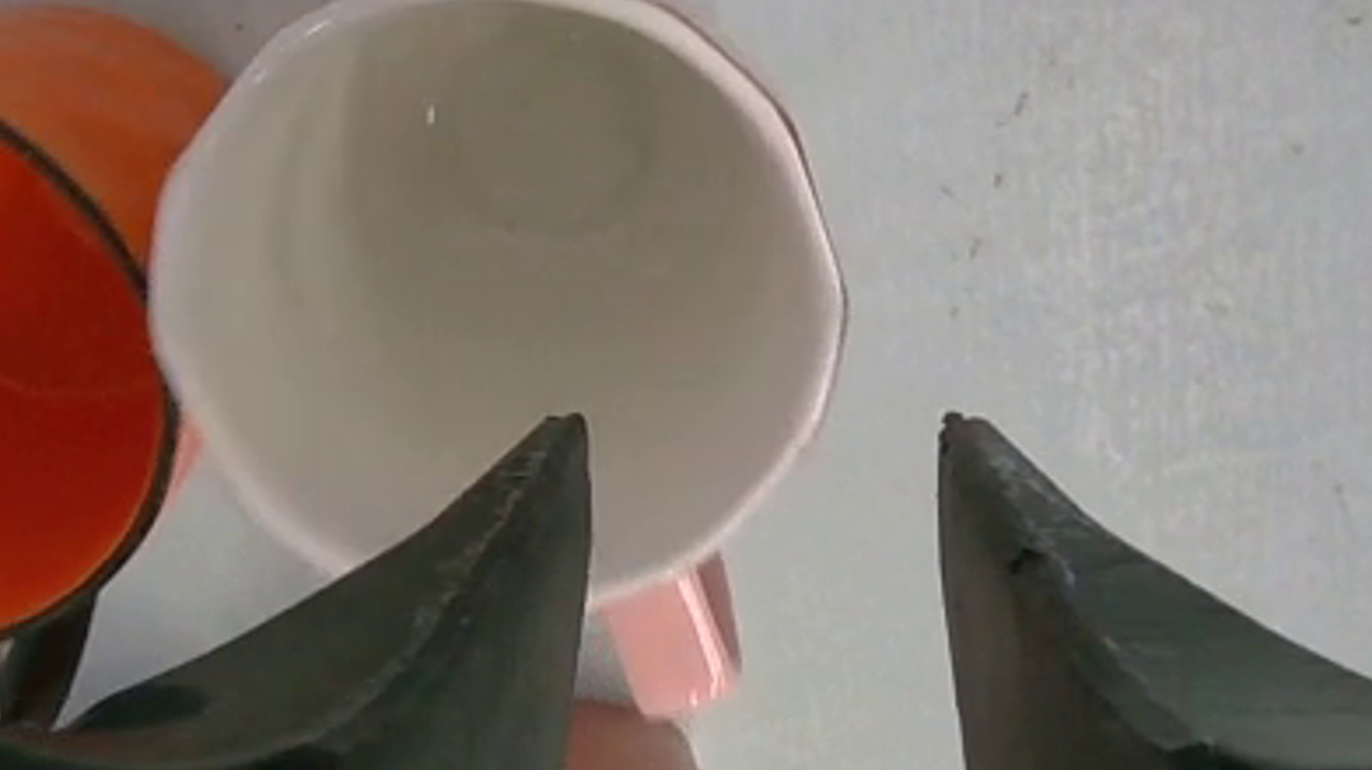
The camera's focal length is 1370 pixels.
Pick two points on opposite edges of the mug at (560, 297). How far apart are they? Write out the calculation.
Physical size ≈ 8.0 cm
Edge pixels: (199, 139), (820, 412)
Size in the image = √((820 - 199)² + (412 - 139)²) = 678 px
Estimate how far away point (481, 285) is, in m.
0.255
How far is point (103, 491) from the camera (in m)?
0.227
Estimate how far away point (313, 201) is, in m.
0.207
